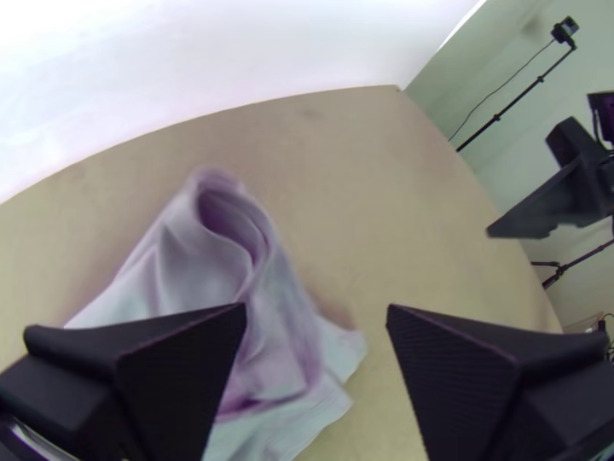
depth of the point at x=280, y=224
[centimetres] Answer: That's 28.2 centimetres.
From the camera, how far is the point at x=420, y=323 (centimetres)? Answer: 7.6 centimetres from the camera.
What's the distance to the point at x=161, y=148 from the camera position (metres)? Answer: Roughly 0.260 metres.
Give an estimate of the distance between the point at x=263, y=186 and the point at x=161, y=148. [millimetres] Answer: My estimate is 113 millimetres.
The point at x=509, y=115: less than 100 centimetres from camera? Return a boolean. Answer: False
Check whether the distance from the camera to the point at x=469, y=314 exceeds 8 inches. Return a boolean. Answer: True
